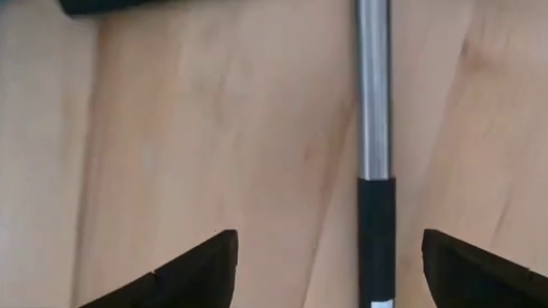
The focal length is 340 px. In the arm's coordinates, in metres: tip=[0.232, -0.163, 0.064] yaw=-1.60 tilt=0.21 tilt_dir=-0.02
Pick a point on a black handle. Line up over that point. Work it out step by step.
Black handle: at (375, 191)
Where the gripper would land: (320, 203)
Gap right in the image ≈ 0.028 m
Gap up in the image ≈ 0.008 m
Image right, in the arm's axes = (cos(yaw), sin(yaw)) = (cos(-1.60), sin(-1.60)) = (-0.029, -1.000)
Image up, in the arm's axes = (-sin(yaw), cos(yaw)) = (1.000, -0.029)
Move = gap right × image right + gap up × image up = 0.028 × (-0.029, -1.000) + 0.008 × (1.000, -0.029) = (0.007, -0.028) m
New position = tip + move = (0.232, -0.163) + (0.007, -0.028) = (0.239, -0.191) m
Distance to move = √(0.007² + (-0.028)²) = 0.029 m
Lined up to begin with (within 0.02 m)? 0.029 ≥ 0.02, so no
